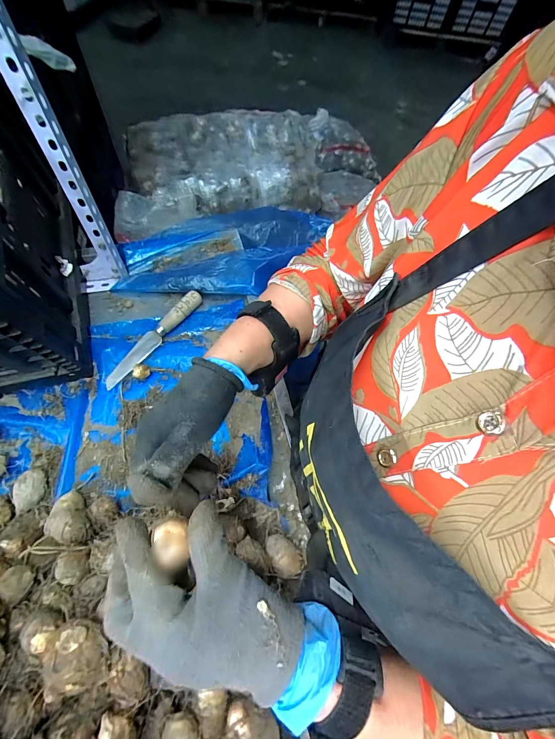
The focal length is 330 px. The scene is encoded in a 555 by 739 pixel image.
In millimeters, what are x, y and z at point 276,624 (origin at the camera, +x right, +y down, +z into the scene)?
(-1, 161, 206)

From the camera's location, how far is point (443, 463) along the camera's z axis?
17.1cm

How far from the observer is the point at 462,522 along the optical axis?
16.3 centimetres

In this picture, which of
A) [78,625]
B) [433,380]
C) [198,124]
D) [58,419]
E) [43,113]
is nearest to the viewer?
[433,380]

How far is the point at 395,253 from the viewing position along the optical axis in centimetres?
25.6

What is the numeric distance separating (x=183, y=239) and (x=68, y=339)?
11.55 inches

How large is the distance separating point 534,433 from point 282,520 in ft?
1.146

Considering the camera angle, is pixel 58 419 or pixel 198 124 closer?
pixel 58 419

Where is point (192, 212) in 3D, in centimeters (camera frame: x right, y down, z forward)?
(-25.4, -46.7, 96.9)

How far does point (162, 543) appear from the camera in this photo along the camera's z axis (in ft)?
0.707

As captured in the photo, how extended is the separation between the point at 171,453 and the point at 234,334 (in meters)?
0.117

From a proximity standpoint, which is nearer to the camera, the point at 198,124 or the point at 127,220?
the point at 127,220

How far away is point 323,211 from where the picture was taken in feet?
3.901

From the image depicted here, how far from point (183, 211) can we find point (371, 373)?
93.6 centimetres

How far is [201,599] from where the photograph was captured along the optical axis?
204mm

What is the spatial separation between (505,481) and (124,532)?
0.759 feet

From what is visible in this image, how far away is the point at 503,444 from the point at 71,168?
1.774 ft

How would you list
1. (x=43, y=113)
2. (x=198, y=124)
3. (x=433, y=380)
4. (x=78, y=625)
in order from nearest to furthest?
1. (x=433, y=380)
2. (x=78, y=625)
3. (x=43, y=113)
4. (x=198, y=124)

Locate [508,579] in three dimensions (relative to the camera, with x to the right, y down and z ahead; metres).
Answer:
(0.104, 0.095, 0.146)

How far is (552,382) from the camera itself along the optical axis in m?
0.136

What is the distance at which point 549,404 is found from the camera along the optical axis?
0.444ft

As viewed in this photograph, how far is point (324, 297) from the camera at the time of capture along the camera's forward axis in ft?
1.054

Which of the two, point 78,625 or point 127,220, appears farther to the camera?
point 127,220
